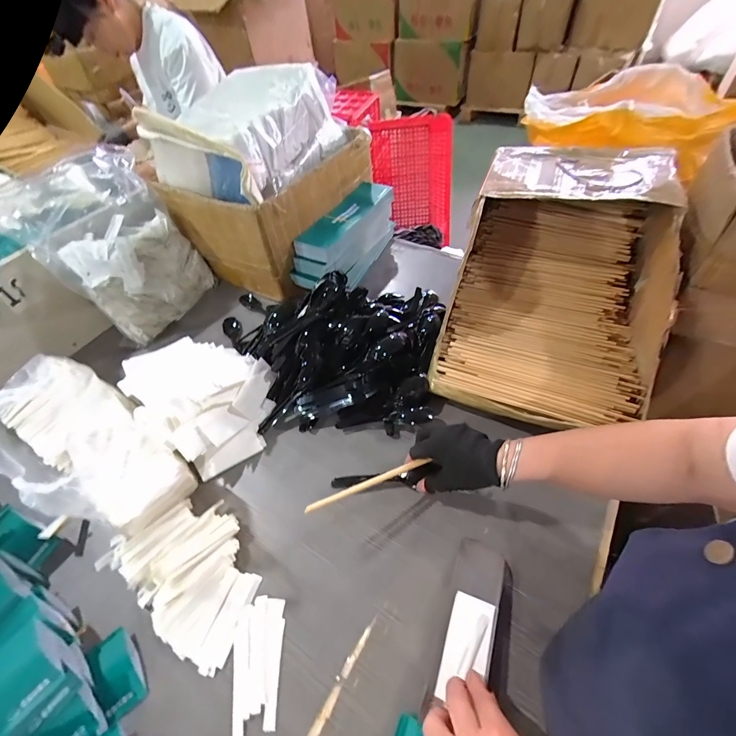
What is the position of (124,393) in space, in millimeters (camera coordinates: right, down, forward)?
(-414, 44, 599)

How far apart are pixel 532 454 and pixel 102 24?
1.456 meters

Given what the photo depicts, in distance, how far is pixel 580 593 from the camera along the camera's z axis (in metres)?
0.400

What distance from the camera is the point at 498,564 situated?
1.407ft

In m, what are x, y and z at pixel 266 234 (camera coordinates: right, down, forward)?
(-0.187, -0.247, 0.651)

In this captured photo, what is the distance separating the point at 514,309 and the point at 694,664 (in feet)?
1.658

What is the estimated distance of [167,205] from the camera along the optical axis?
2.313 feet

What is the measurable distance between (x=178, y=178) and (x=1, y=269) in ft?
1.095

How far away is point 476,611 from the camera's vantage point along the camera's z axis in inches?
15.47

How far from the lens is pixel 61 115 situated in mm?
1489

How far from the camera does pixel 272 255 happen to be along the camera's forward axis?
0.685 metres

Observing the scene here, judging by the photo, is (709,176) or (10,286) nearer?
(709,176)

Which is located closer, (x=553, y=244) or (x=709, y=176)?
(x=709, y=176)

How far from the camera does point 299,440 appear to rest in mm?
562

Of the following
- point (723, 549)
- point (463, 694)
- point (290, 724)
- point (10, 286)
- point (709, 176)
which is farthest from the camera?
point (10, 286)

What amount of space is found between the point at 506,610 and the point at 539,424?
0.798ft

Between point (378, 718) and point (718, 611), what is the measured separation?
326mm

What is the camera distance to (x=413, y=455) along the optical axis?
47.4 cm

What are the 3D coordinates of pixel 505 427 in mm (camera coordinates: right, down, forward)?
(214, 93, 546)

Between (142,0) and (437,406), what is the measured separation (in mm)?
1427

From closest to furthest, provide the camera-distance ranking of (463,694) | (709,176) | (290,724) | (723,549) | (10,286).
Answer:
(723,549) → (463,694) → (290,724) → (709,176) → (10,286)

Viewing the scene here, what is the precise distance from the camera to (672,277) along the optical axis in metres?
0.515
